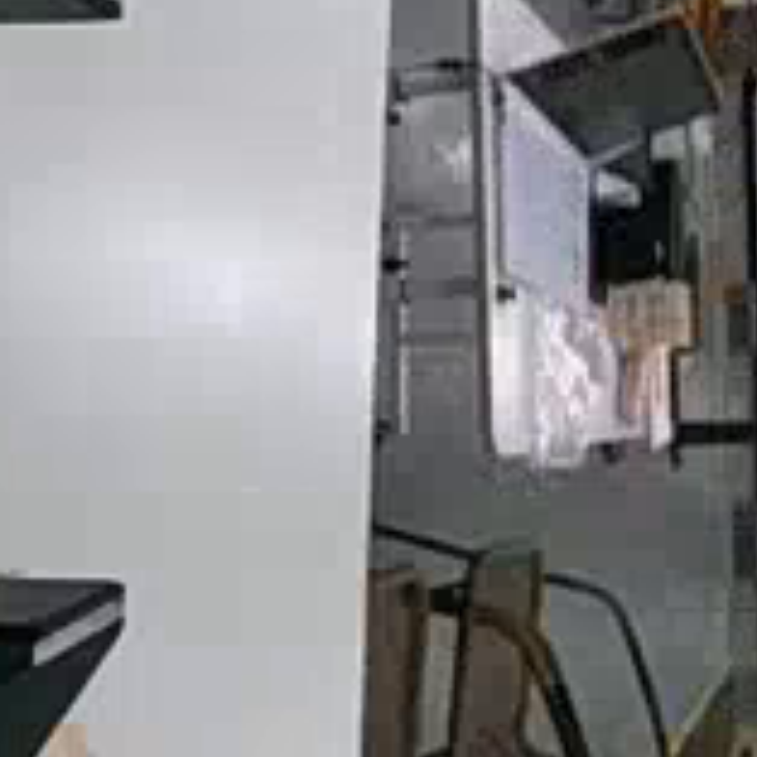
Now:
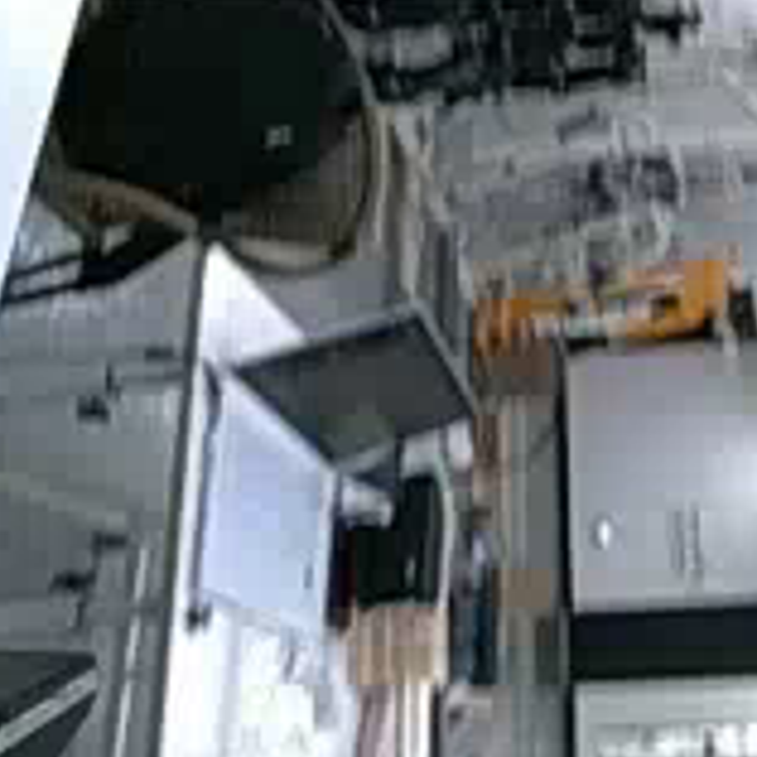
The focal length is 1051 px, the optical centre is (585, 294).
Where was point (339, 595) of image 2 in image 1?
[598, 273]
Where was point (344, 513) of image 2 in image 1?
[598, 202]
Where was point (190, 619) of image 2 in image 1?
[500, 293]
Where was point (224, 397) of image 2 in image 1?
[505, 105]
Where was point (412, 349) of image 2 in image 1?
[669, 50]
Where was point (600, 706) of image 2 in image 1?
out of view
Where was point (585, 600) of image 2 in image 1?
out of view
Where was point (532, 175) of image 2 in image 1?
out of view
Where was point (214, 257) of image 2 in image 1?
out of view
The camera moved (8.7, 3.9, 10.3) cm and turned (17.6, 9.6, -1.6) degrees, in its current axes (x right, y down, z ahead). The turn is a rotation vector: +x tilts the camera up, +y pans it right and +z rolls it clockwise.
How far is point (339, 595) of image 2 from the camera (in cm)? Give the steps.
Same point in image 1: (598, 273)
Lens distortion: small
With the camera's turn undone = (598, 273) rotated by (-17.6, -9.6, 1.6) degrees = (412, 605)
Parallax in x = 412 - 339 = 73 px
Pixels from centre = 412 - 585 = -173 px
Depth = (focal length × move right - pixels from centre × move ahead) / parallax = (1051 × 8.7 - (-173) × 10.3) / 73 = (9143.7 - (-1781.9)) / 73 = 10925.6 / 73 = 149.7 cm
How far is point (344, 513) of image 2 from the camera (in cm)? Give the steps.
Same point in image 1: (598, 202)
Lens distortion: small
With the camera's turn undone = (598, 202) rotated by (-17.6, -9.6, 1.6) degrees = (416, 528)
Parallax in x = 416 - 344 = 72 px
Pixels from centre = 416 - 585 = -169 px
Depth = (focal length × move right - pixels from centre × move ahead) / parallax = (1051 × 8.7 - (-169) × 10.3) / 72 = (9143.7 - (-1740.7)) / 72 = 10884.4 / 72 = 151.2 cm
